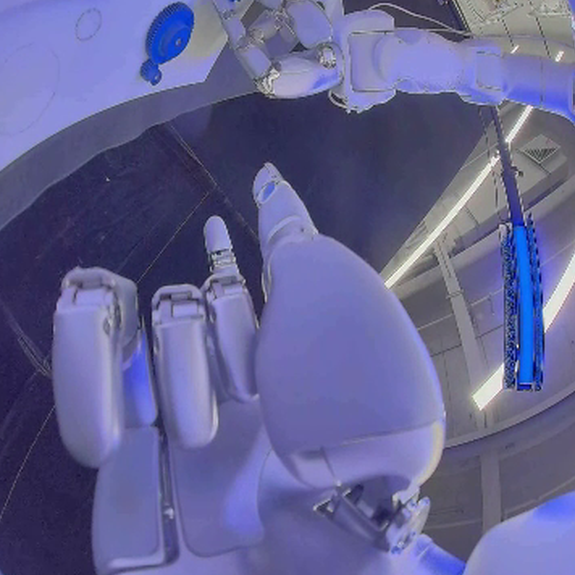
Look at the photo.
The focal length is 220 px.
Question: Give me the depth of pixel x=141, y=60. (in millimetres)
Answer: Looks like 150 millimetres.

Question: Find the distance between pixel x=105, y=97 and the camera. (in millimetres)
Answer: It's about 144 millimetres away.

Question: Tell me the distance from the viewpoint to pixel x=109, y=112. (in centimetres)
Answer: Pixel x=109, y=112 sits about 16.5 centimetres away.

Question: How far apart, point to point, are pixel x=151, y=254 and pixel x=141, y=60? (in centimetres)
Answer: About 61.7 centimetres.

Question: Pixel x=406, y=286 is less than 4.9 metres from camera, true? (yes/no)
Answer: Yes.

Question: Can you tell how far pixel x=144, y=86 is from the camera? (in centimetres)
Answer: Pixel x=144, y=86 sits about 18.7 centimetres away.

